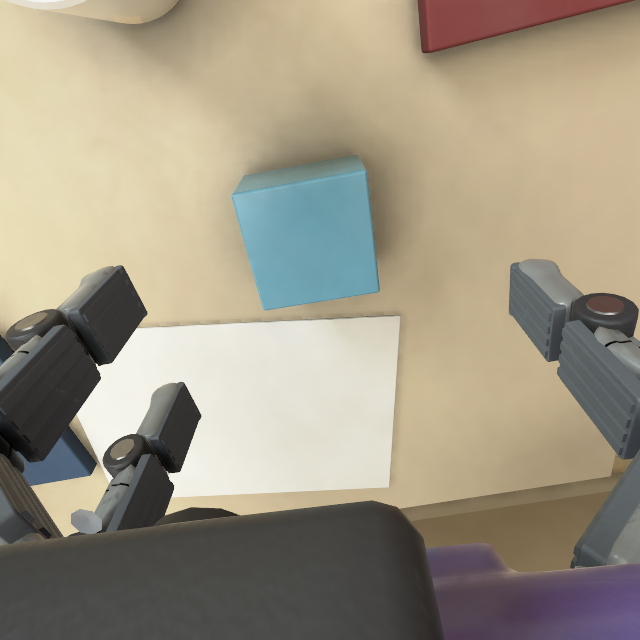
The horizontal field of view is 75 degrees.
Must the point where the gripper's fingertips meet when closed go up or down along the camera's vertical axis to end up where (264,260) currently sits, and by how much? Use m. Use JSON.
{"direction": "up", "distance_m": 0.037}

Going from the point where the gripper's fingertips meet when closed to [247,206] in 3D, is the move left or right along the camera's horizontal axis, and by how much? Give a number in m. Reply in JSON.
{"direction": "left", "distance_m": 0.046}

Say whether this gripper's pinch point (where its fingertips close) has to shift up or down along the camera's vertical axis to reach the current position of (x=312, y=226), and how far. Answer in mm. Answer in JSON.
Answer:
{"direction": "up", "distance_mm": 56}

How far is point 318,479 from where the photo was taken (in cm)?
44.5

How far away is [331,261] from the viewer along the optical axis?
10.36 inches

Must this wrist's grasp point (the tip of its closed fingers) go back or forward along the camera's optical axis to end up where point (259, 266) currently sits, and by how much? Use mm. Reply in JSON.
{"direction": "forward", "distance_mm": 110}

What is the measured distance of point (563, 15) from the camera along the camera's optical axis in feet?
0.734

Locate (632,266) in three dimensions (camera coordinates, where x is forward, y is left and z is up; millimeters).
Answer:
(325, -244, 42)

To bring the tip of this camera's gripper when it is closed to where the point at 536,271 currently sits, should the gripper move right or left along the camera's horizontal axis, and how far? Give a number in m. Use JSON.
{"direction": "right", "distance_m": 0.065}

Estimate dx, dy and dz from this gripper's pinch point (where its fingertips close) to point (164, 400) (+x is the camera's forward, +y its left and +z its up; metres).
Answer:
(0.007, 0.064, -0.031)

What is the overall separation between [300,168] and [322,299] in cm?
8.6

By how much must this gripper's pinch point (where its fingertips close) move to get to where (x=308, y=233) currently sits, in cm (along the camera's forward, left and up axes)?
(9.9, 1.1, 5.3)

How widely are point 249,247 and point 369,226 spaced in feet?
0.245

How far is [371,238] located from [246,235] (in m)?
0.077

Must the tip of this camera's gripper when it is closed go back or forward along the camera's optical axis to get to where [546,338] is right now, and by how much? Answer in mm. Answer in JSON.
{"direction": "back", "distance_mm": 32}

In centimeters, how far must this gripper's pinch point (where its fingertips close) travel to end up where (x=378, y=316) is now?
19.2

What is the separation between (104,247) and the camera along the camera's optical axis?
12.10 inches

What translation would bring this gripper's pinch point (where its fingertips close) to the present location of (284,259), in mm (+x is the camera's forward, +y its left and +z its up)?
(107, 26, 38)

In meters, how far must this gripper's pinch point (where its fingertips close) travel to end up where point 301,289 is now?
0.121

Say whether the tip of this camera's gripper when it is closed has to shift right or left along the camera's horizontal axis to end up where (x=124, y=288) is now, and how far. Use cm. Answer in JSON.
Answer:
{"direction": "left", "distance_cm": 7.0}
